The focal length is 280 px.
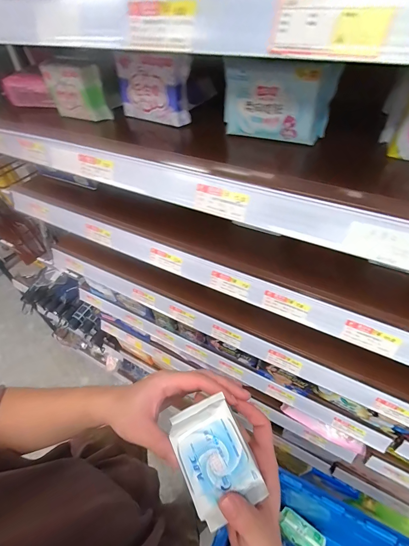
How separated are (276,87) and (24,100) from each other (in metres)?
0.466

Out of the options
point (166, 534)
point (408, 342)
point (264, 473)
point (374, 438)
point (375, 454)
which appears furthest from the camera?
point (375, 454)

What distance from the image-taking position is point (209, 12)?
0.196 metres

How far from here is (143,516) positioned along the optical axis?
1.358 ft

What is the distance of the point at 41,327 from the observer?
2086mm

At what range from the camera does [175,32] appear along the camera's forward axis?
0.210 m

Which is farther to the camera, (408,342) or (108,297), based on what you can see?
(108,297)

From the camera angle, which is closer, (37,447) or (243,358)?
(37,447)

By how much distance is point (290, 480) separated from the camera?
2.086ft

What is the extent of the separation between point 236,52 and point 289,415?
2.751 ft

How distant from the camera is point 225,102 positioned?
361 millimetres

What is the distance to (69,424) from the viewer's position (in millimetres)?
348

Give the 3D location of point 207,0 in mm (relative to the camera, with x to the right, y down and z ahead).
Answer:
(2, -191, 194)

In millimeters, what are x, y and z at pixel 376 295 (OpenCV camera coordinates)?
(261, 34, 420)

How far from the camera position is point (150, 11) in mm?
214

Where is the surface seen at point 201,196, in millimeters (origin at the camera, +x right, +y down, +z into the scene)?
(-3, -88, 321)

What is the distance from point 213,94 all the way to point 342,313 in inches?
15.39

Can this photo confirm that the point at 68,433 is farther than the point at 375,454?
No

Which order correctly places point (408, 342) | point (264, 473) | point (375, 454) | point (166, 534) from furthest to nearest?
point (375, 454) > point (166, 534) > point (408, 342) > point (264, 473)

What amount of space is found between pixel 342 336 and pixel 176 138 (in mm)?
374

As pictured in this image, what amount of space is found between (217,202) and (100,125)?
0.285m

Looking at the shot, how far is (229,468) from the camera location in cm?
25.1

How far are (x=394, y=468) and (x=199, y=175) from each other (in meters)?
0.818
